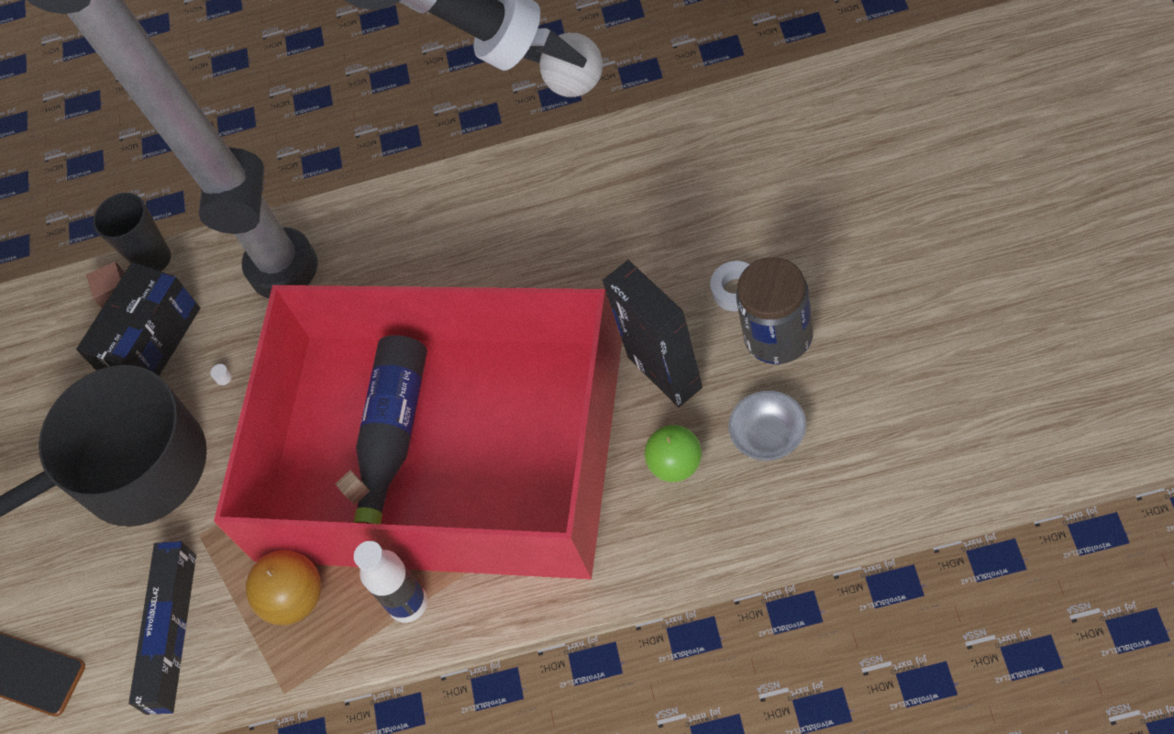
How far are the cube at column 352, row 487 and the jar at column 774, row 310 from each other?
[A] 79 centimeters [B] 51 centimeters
[B] 51 centimeters

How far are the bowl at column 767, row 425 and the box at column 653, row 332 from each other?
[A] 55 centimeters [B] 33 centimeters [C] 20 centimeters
[C] 20 centimeters

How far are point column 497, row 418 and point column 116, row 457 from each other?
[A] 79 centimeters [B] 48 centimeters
[B] 48 centimeters

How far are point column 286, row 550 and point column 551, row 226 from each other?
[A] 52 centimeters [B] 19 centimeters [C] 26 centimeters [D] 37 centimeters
[A] 52 centimeters

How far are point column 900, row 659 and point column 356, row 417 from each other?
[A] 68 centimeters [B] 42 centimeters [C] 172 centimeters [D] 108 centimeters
[D] 108 centimeters

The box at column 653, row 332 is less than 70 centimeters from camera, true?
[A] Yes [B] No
[B] No

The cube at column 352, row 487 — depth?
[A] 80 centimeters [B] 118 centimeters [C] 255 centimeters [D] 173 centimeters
[D] 173 centimeters

